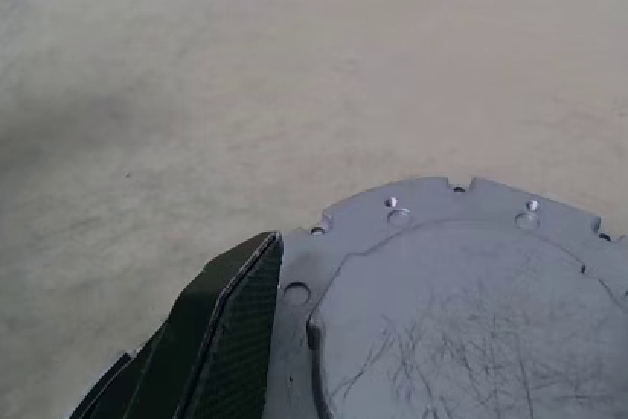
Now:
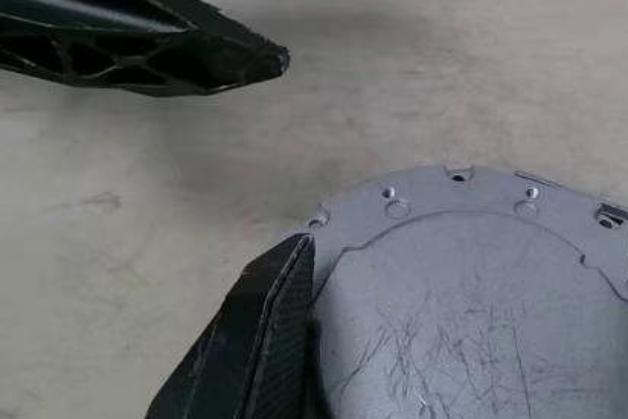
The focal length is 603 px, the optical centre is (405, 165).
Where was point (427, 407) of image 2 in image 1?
moved
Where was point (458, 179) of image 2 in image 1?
moved
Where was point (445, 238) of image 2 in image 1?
moved
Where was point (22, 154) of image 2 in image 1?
out of view
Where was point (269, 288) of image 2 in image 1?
on the gripper
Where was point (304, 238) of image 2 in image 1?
on the gripper
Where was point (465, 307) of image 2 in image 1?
moved
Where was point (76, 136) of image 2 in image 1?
out of view
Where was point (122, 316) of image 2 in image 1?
out of view
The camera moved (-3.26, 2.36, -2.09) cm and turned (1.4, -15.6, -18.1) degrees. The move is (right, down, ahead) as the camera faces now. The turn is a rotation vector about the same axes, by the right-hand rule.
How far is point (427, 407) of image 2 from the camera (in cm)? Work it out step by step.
Same point in image 1: it moved, so can't triangulate
Estimated depth ≈ 8.9 cm
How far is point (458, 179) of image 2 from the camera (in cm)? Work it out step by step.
Same point in image 1: it moved, so can't triangulate
Estimated depth ≈ 12.6 cm
